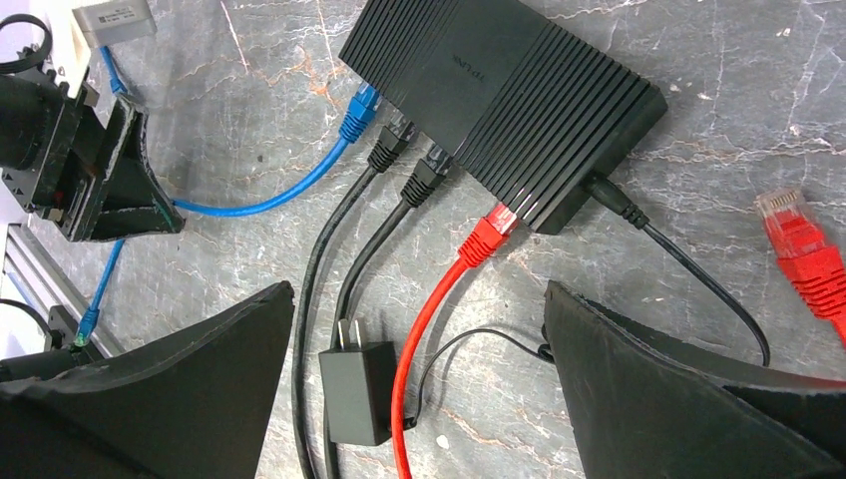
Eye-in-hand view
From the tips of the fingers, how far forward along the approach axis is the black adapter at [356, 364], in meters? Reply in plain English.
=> In the gripper's forward direction, the gap from the tips to the black adapter at [356, 364] measures 0.009m.
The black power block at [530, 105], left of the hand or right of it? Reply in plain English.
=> To grasp the black power block at [530, 105], the jaws have to slide right.
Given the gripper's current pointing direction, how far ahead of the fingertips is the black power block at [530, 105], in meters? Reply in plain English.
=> Along the gripper's pointing direction, the black power block at [530, 105] lies ahead of the fingertips by 0.065m.
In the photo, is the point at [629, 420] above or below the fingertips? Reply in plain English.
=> In the photo, the point at [629, 420] is below the fingertips.
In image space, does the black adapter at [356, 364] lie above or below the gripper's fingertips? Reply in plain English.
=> In the picture, the black adapter at [356, 364] is below the gripper's fingertips.
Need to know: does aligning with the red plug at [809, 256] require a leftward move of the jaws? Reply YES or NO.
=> NO
